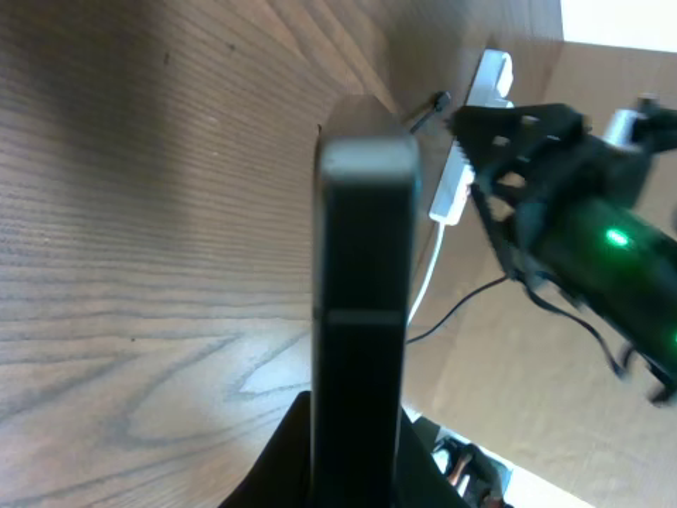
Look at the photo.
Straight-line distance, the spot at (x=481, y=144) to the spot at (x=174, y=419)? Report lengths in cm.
approx. 25.8 cm

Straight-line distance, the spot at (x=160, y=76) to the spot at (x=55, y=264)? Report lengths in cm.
approx. 8.9 cm

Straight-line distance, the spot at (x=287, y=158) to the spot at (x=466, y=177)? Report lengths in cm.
approx. 31.9 cm

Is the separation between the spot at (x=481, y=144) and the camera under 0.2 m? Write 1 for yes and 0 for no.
0

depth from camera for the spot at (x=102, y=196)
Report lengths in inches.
approx. 7.7 in

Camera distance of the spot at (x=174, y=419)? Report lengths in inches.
approx. 11.2 in

